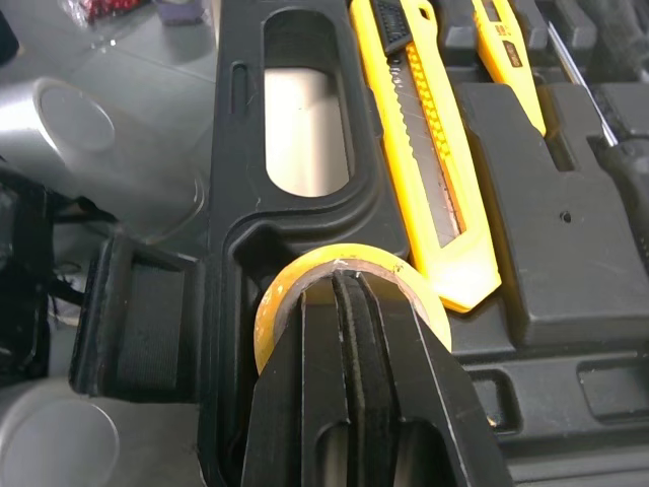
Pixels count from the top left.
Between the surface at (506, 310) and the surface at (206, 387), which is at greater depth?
The surface at (506, 310).
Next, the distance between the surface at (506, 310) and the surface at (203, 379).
3 in.
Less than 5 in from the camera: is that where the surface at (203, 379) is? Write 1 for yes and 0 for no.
1
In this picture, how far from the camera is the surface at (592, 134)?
6 in.
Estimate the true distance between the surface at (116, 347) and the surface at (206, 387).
1 in.
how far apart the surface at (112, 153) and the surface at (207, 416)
11 in.
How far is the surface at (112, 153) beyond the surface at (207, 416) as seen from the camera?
9 in.
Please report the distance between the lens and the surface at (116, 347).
3 in.
